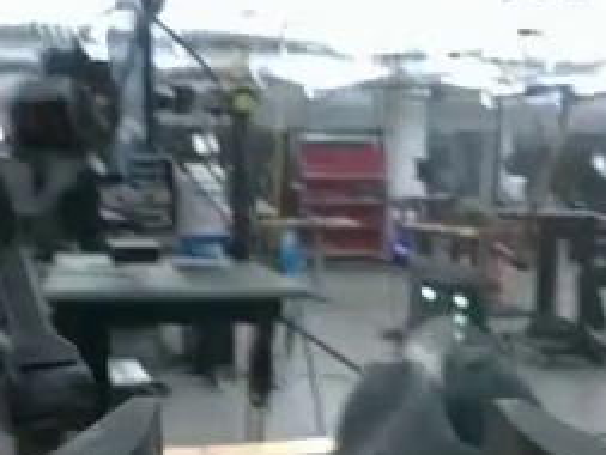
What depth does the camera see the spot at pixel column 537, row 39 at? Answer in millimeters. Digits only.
5436
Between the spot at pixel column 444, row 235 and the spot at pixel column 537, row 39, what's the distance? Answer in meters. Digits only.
1.450
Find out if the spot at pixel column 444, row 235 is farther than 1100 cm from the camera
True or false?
False
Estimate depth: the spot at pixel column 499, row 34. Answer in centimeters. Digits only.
541.4
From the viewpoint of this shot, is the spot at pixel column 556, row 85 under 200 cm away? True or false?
False
